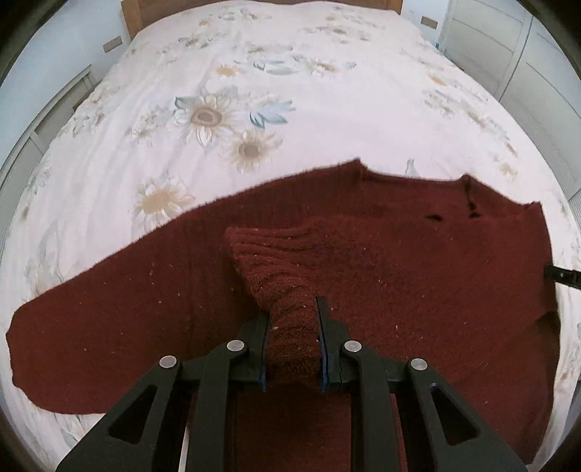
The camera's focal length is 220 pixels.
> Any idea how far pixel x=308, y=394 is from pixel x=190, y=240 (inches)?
6.0 in
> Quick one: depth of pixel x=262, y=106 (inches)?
11.0 in
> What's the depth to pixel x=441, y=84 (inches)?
15.3 in
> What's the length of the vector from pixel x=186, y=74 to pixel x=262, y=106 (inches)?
11.7 in
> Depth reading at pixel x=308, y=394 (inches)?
4.9 in
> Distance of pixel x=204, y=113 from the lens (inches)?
10.9 in
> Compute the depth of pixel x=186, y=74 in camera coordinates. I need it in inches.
14.4 in
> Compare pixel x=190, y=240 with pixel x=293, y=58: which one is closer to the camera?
Pixel x=190, y=240
